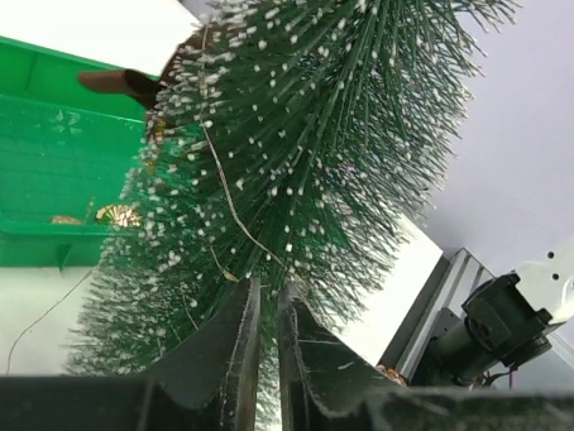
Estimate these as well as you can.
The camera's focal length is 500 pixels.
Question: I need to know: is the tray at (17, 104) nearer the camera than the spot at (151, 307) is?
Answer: no

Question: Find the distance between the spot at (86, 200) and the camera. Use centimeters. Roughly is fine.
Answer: approximately 47 cm

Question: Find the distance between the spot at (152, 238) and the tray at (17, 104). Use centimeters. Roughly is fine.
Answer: approximately 44 cm

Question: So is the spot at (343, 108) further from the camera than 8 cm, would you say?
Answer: yes

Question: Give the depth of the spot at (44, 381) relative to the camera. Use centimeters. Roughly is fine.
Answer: approximately 3 cm

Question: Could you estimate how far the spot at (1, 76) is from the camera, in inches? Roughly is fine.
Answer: approximately 19 in

